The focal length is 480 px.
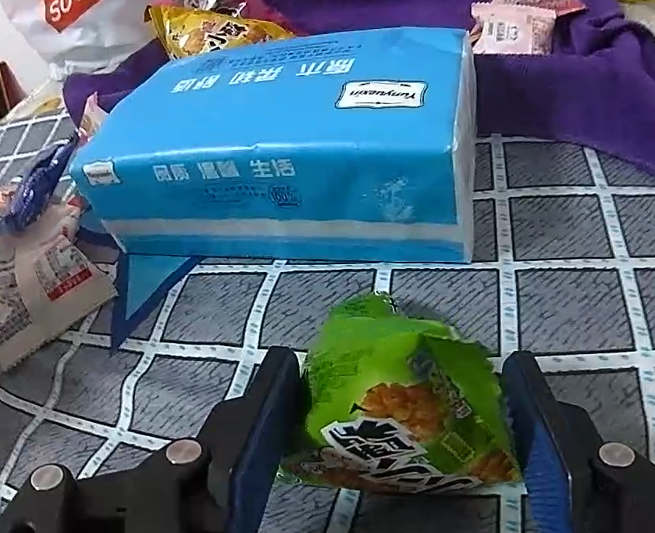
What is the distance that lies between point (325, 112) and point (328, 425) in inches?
3.72

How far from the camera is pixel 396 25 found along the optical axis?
31.9cm

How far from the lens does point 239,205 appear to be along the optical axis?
16.6 cm

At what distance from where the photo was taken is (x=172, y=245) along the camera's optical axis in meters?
0.20

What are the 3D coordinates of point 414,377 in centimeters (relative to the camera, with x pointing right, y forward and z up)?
(1.6, 8.6, -2.1)

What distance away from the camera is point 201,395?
15.3cm

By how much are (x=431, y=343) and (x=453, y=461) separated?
0.089 ft

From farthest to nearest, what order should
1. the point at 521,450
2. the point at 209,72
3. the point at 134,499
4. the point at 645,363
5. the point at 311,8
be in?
the point at 311,8, the point at 209,72, the point at 645,363, the point at 521,450, the point at 134,499

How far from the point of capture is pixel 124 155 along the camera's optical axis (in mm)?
166

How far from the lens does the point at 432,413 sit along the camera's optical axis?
0.09 metres

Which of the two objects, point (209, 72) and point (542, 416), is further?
point (209, 72)

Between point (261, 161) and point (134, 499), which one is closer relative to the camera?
point (134, 499)

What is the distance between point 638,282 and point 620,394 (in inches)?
1.71

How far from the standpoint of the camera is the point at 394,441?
91mm

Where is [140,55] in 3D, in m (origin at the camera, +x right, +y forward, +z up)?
(-0.147, 0.322, 0.155)

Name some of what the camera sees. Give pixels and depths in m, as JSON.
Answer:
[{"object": "green snack bag", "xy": [404, 427], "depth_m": 0.088}]

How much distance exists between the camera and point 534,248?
0.16 metres

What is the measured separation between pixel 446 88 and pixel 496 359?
85 millimetres
